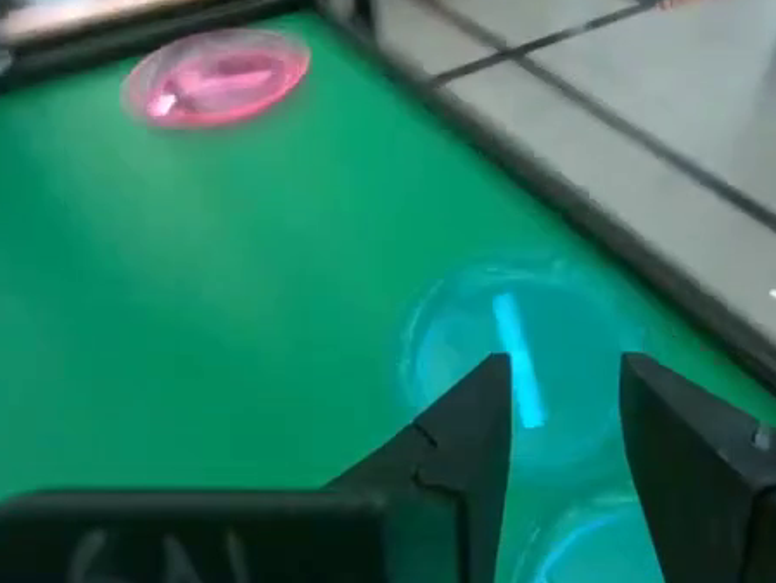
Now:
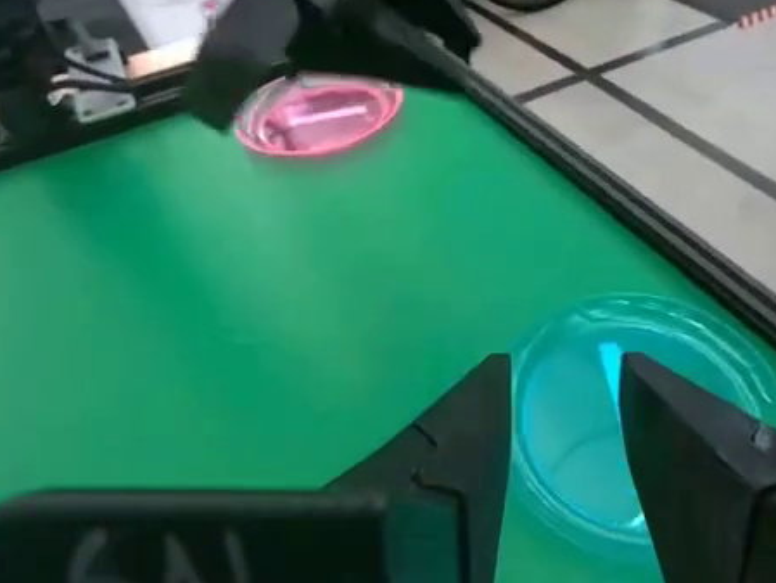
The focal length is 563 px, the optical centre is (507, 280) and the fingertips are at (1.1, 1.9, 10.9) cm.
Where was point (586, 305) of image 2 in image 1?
[483, 261]
